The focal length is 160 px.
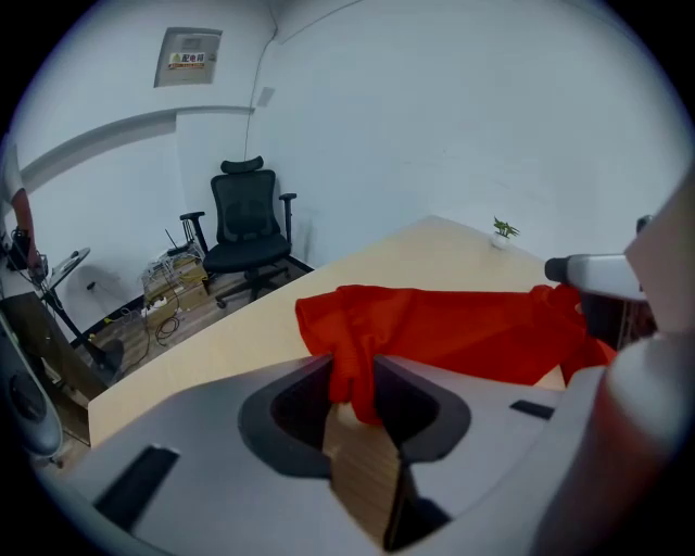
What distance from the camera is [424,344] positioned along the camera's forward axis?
0.462ft

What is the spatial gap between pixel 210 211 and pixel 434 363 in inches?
66.98

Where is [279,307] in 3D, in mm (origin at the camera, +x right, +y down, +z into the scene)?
(-73, 32, 157)

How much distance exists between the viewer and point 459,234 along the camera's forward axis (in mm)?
474

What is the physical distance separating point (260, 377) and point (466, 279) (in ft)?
0.963

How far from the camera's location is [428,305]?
6.66 inches

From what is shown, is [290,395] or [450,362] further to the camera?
[450,362]

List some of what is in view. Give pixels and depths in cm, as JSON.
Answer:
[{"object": "bunched red cuff", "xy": [350, 352], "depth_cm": 11.4}]

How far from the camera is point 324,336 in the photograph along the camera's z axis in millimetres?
126

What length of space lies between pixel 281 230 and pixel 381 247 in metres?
1.370

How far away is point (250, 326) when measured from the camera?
133 millimetres

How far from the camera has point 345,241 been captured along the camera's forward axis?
1.084 m

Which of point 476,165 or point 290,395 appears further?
point 476,165

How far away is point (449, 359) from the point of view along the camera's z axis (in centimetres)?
13.0

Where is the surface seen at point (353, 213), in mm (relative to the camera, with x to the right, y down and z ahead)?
(14, -382, 952)

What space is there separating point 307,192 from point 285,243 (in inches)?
16.92

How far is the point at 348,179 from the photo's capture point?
871mm
